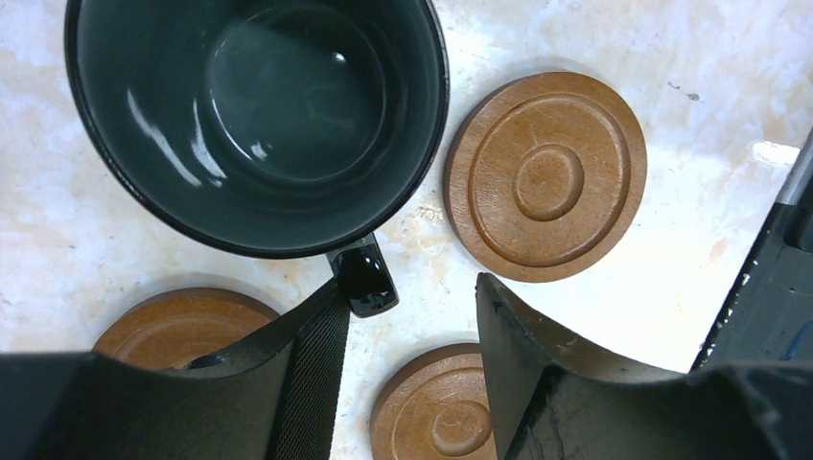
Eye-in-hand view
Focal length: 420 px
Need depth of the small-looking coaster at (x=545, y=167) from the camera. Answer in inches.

Around 8.6 in

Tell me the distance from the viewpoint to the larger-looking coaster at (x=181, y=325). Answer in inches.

Around 8.0 in

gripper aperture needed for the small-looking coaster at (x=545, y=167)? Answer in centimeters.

Around 11.0 cm

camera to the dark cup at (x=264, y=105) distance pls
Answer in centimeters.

Around 17.8 cm

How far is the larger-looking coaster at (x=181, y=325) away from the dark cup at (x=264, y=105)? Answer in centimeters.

Around 11.6 cm

